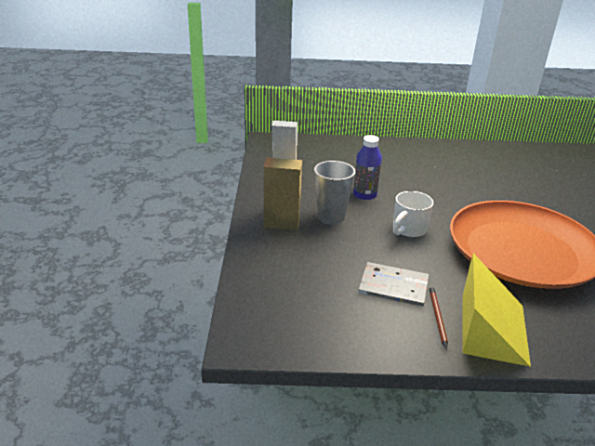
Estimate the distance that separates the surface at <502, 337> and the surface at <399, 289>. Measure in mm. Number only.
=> 197
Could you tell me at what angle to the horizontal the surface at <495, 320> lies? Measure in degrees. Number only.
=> 42
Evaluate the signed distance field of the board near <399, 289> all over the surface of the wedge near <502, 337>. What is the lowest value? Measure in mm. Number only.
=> 61
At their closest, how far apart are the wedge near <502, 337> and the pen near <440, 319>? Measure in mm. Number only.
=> 22
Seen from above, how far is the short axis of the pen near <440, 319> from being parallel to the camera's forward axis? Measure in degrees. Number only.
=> 88
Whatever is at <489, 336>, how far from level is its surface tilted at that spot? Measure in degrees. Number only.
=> 90
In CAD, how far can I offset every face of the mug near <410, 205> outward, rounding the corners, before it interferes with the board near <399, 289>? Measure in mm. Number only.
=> 86
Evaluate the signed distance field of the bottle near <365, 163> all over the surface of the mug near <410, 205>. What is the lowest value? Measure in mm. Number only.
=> 91
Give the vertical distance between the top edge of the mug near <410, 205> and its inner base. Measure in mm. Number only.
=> 58
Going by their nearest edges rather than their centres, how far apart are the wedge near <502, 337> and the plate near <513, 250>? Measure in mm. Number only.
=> 32
